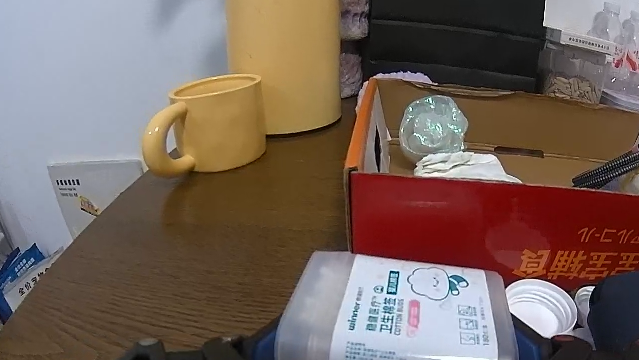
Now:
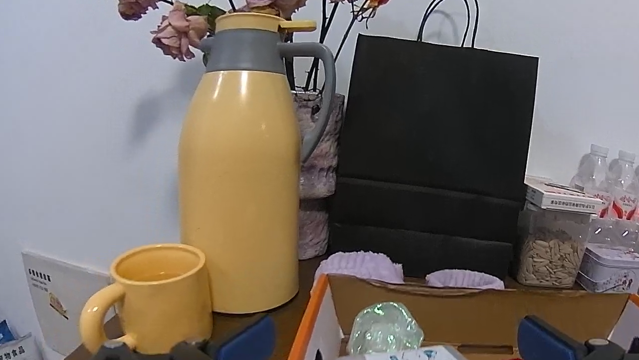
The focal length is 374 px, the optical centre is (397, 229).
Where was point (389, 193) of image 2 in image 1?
[419, 31]
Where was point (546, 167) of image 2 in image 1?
[563, 20]
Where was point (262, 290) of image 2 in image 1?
[311, 110]
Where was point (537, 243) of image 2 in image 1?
[558, 79]
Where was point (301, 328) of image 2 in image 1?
[364, 100]
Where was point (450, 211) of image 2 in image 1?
[476, 46]
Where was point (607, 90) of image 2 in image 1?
out of view
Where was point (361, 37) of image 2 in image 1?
out of view
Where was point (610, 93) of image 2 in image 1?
out of view
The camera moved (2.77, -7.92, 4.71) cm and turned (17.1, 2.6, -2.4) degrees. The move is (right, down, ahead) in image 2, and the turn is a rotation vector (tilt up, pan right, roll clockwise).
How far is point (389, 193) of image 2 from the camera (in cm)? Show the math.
In image 1: (419, 31)
Lens distortion: too large to triangulate
Depth ≈ 49.5 cm
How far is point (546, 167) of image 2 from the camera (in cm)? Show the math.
In image 1: (563, 20)
Lens distortion: too large to triangulate
Depth ≈ 59.1 cm
